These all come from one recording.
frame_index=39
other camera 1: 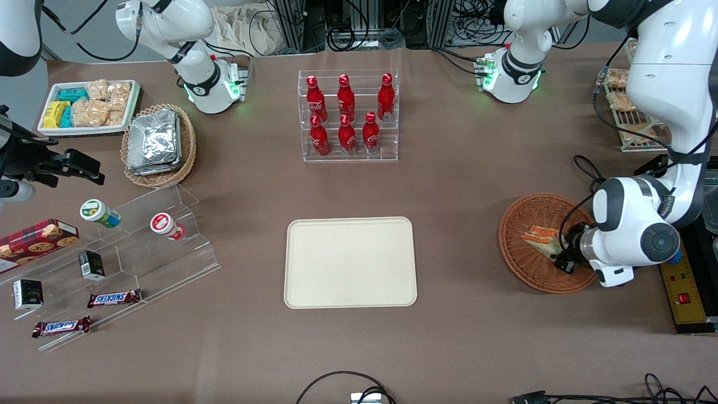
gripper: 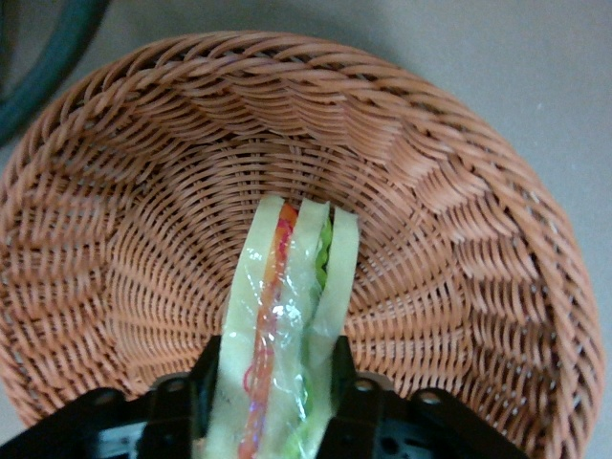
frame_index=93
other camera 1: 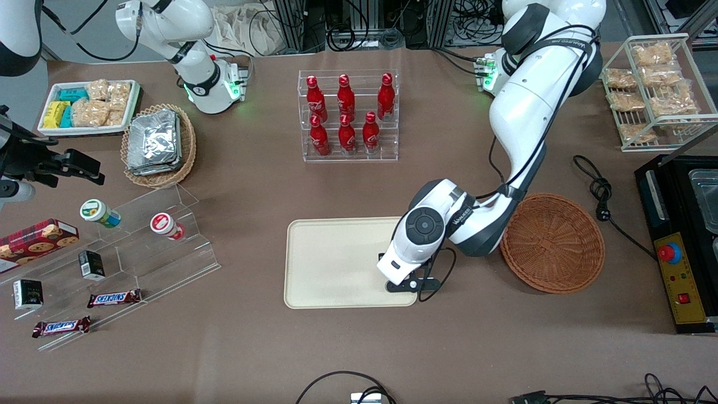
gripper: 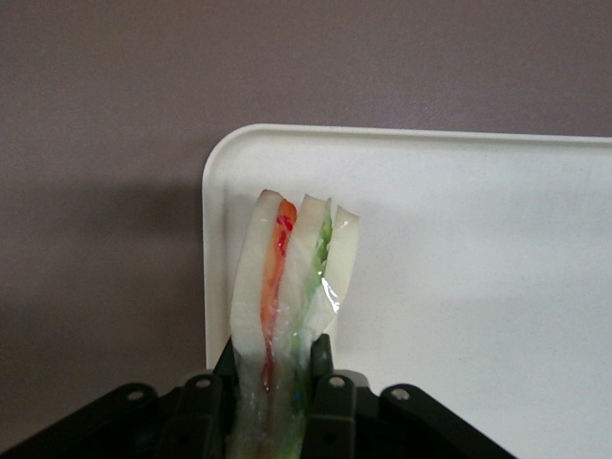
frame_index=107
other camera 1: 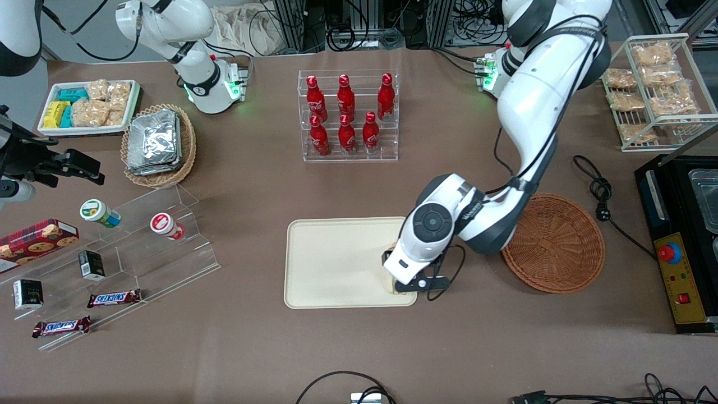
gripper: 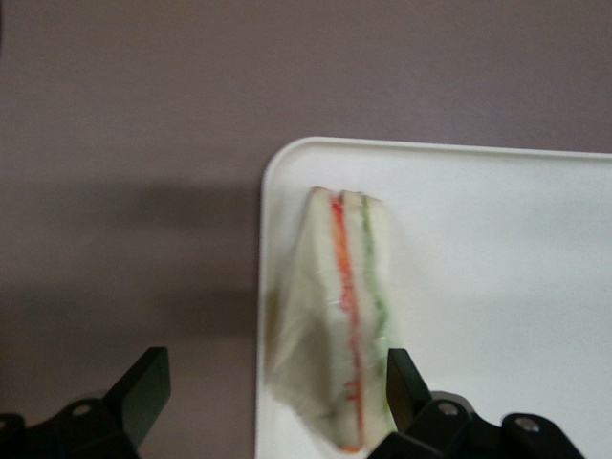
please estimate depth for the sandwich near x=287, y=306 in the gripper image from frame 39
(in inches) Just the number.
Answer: 5.9
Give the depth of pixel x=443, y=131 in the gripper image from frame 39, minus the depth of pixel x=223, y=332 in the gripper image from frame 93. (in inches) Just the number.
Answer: -3.9
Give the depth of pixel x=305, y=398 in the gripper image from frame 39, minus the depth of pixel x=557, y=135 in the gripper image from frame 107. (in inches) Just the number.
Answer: -4.2
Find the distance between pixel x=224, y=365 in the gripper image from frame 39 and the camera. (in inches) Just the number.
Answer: 5.5
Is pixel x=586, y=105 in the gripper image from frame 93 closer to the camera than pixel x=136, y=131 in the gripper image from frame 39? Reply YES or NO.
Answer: NO
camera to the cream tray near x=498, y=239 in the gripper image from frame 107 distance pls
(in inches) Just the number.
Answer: 10.1
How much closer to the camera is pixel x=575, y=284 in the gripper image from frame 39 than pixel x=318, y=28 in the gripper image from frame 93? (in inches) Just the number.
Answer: 2.8
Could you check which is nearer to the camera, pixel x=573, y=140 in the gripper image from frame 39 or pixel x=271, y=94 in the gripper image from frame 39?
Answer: pixel x=271, y=94 in the gripper image from frame 39
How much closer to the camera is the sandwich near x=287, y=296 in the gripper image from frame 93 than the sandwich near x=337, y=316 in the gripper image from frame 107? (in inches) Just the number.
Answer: 2.1
